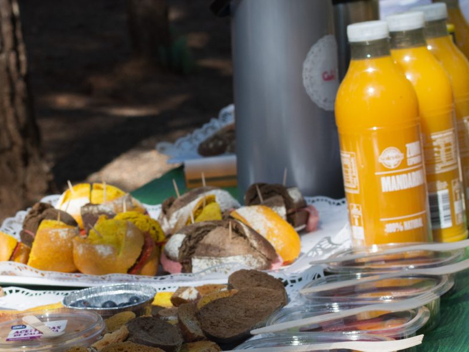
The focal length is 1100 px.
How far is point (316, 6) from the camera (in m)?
1.286
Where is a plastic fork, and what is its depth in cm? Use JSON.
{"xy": [349, 312], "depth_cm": 90.9}
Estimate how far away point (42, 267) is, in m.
1.191
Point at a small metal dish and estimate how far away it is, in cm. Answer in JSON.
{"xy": [114, 296], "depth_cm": 105.0}
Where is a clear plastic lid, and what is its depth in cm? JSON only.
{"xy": [355, 322], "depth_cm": 91.6}
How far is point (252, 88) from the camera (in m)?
1.327
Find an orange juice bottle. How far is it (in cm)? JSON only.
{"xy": [381, 143], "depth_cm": 104.7}
